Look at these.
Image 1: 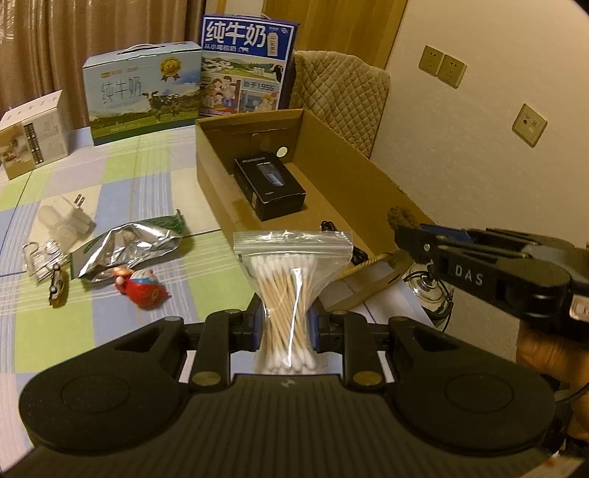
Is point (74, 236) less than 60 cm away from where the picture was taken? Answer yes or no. yes
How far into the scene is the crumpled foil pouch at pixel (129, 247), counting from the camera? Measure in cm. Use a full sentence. The z-distance from the camera to the crumpled foil pouch at pixel (129, 247) is 33.7 cm.
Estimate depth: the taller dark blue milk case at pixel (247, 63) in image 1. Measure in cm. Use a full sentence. The photo places the taller dark blue milk case at pixel (247, 63) in image 1 at a depth of 54.8 cm.
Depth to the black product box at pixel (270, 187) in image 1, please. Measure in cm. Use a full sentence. From where the picture was taken, the black product box at pixel (270, 187) in image 1 is about 43.8 cm away.
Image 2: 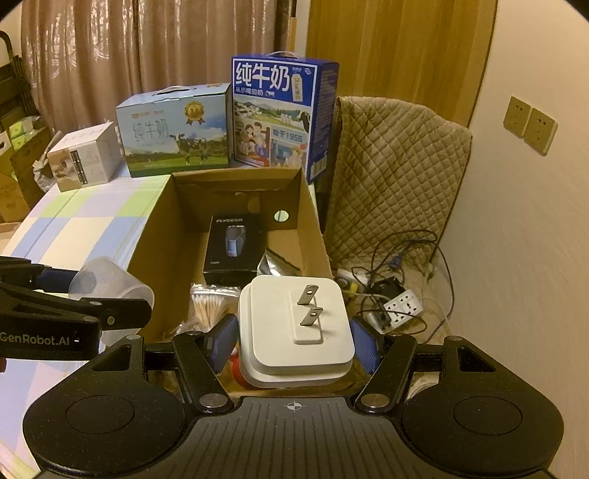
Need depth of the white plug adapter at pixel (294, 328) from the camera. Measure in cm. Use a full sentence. The range from the camera to the white plug adapter at pixel (294, 328) is 12.3 cm.
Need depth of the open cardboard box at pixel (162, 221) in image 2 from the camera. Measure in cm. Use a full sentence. The open cardboard box at pixel (162, 221) in image 2 sits 35.8 cm from the camera.
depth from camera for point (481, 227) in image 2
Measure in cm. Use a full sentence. Looking through the camera, point (481, 227) in image 2 is about 63.0 cm away.
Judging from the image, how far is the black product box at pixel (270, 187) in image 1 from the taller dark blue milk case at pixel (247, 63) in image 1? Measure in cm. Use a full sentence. The distance from the black product box at pixel (270, 187) in image 1 to the taller dark blue milk case at pixel (247, 63) in image 1 is 34.9 cm.
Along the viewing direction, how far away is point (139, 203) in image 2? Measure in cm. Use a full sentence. The z-distance from the camera to point (139, 203) in image 2 is 54.4 cm.
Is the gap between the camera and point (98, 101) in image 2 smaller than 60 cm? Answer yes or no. no
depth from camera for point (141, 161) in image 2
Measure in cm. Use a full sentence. The distance from the camera to point (141, 161) in image 2 is 58.7 cm.
